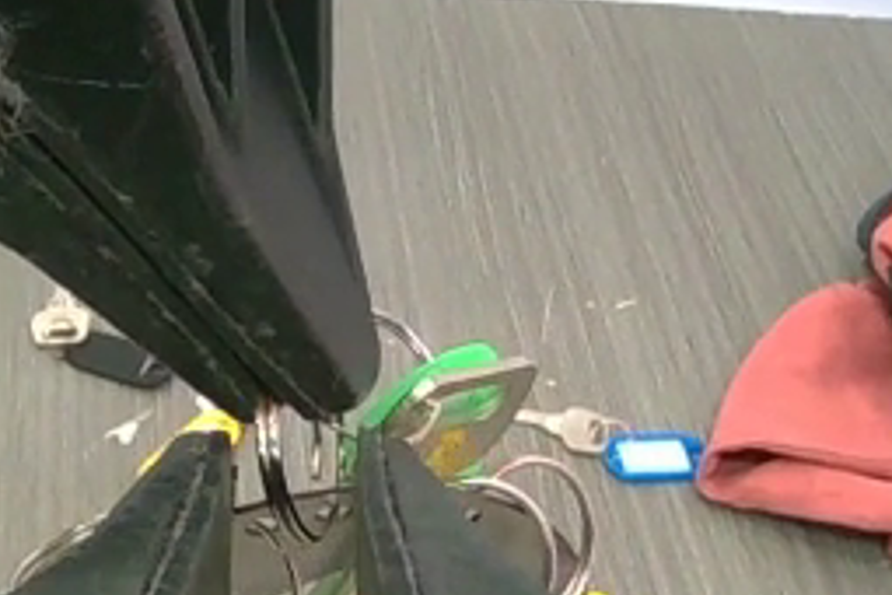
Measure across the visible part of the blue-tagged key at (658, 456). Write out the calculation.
True span ~ 4.3 cm
Opposite edges: (603, 456), (701, 456)
Span in the image = 701 - 603 = 98 px
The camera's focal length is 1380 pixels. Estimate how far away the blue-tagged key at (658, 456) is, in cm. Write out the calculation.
Depth = focal length * true span / span in the image = 1380 * 4.3 / 98 = 60.6 cm
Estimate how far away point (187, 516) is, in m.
0.116
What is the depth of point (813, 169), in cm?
73.0
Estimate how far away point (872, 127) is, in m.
0.762
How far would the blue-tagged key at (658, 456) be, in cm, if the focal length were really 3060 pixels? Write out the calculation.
Depth = focal length * true span / span in the image = 3060 * 4.3 / 98 = 134.3 cm
